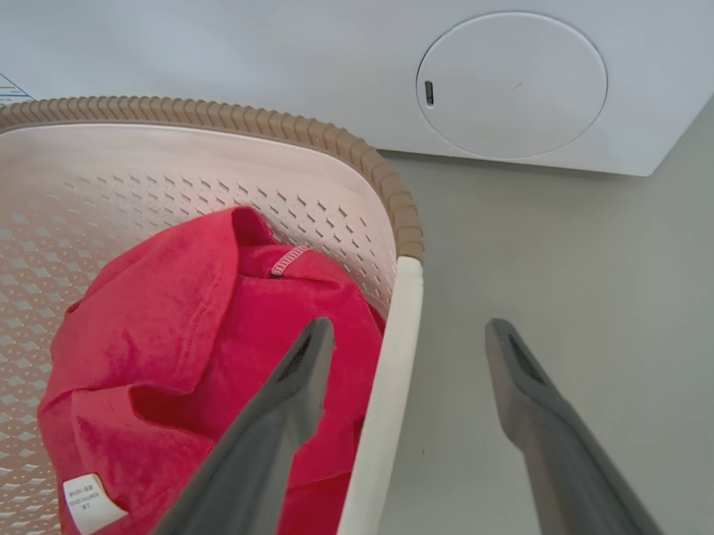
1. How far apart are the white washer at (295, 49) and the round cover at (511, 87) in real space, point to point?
13.3 cm.
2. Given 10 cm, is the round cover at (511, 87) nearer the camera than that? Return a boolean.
False
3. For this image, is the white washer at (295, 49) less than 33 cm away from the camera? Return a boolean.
True
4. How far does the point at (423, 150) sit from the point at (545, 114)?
9.8 cm.
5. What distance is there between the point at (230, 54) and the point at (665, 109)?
27.1 cm.
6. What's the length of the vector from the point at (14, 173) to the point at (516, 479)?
36.4 cm.
